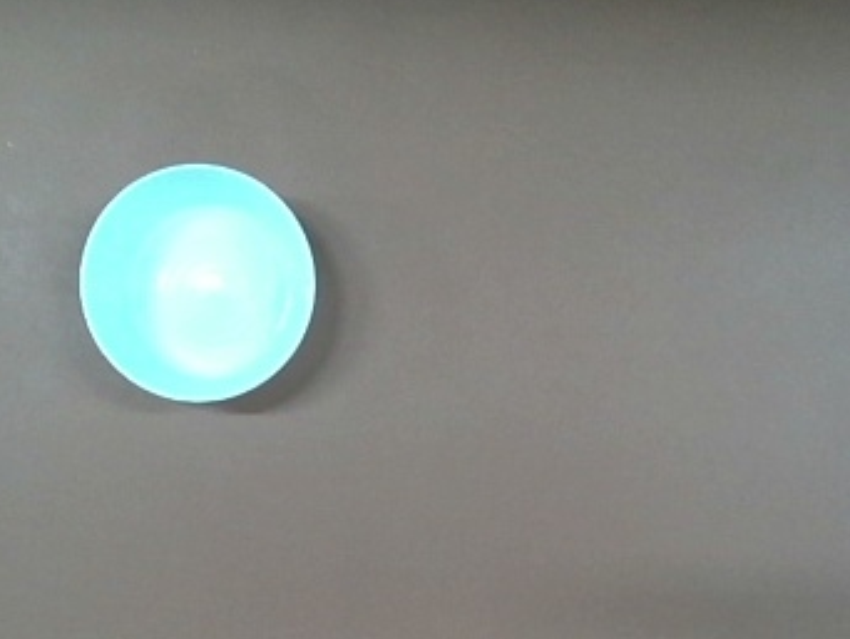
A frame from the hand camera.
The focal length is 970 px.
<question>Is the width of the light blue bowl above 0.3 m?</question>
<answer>no</answer>
